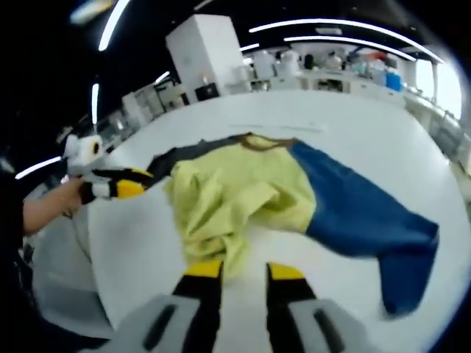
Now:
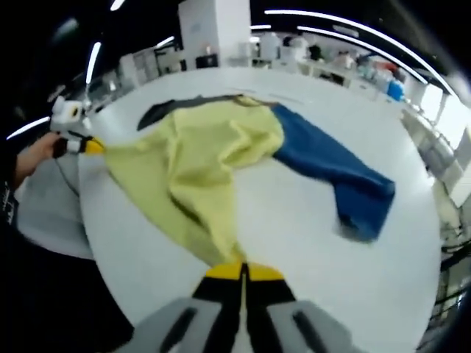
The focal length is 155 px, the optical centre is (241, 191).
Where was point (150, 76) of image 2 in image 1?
[155, 113]
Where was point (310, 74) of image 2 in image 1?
[310, 87]
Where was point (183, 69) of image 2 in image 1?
[185, 103]
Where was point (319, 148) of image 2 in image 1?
[358, 204]
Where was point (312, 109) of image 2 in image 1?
[334, 138]
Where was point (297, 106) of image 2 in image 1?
[317, 137]
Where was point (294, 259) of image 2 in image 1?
out of view
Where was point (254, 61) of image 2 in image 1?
[252, 83]
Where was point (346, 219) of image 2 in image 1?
[389, 303]
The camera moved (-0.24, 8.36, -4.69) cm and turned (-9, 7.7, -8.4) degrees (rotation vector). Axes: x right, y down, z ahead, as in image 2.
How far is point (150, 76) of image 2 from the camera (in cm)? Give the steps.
Same point in image 1: (155, 113)
Lens distortion: too large to triangulate
Depth ≈ 381.2 cm
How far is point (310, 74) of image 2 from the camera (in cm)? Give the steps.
Same point in image 1: (310, 87)
Lens distortion: too large to triangulate
Depth ≈ 213.5 cm
